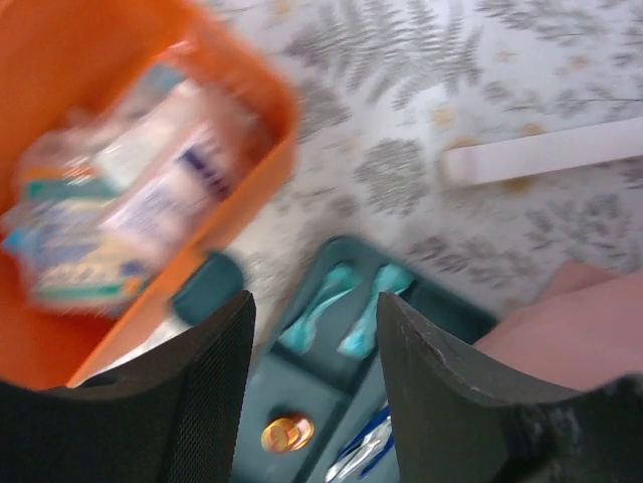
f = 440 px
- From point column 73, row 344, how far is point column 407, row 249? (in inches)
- 9.8 inches
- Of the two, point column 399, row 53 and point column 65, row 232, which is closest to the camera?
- point column 65, row 232
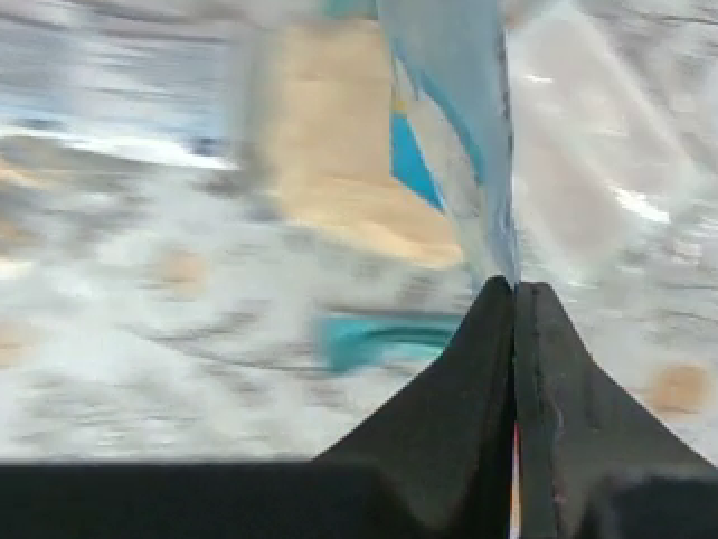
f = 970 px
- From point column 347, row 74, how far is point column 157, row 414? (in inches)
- 5.2 inches
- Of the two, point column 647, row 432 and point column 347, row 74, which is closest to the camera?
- point column 647, row 432
